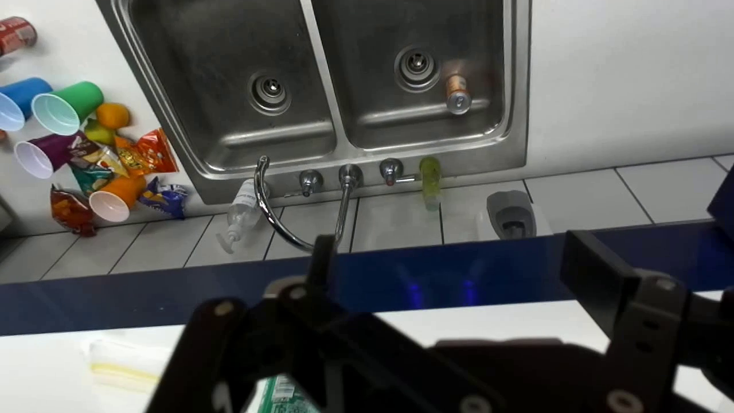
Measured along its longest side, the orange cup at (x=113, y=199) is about 11.3cm.
